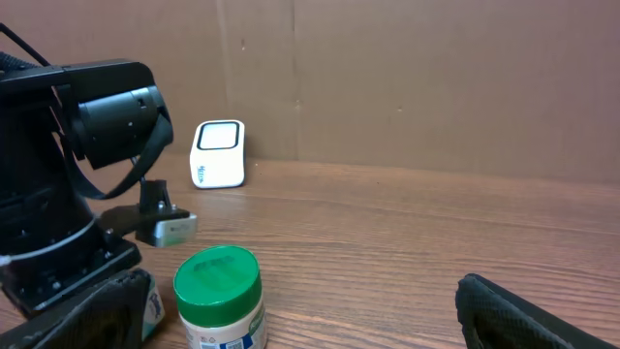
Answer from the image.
[request] In a coordinate system for this image where y increases upward, would the scanner get a lower y value than the jar?
[reply] no
[request] If a photographer sorted just the jar and the scanner into near and far layers, would the jar go in the background or the foreground?
[reply] the foreground
[request] When handing tools across in bottom-to-top image order, which of the jar or the scanner passes over last?
[reply] the scanner
